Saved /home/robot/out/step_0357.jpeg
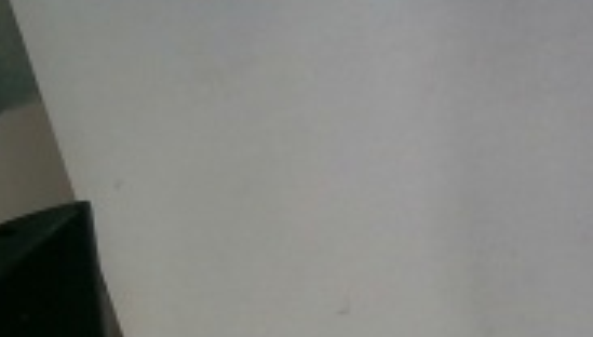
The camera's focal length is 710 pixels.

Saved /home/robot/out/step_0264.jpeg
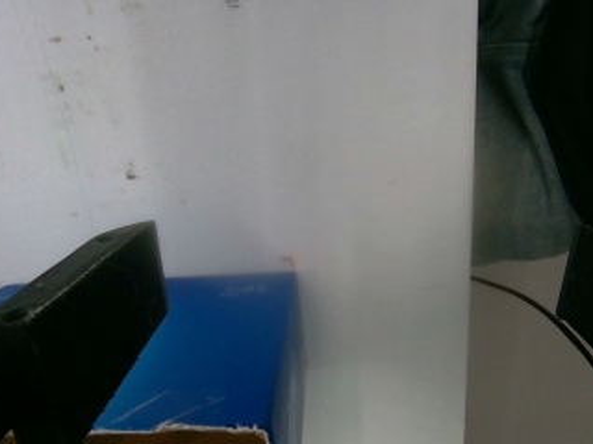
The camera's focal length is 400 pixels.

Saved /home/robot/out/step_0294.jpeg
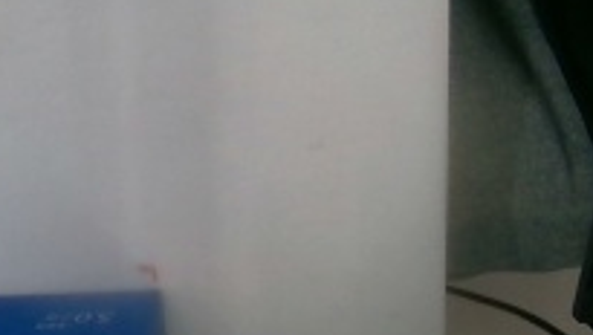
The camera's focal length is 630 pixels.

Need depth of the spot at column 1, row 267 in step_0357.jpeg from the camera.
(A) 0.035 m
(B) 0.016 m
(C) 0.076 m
(C)
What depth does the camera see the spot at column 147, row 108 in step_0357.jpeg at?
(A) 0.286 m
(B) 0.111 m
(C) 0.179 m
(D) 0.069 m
(A)
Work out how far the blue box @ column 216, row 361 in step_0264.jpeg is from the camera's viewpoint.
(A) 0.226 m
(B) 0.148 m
(A)
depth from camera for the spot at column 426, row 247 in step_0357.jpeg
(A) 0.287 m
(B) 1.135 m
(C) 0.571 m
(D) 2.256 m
(A)
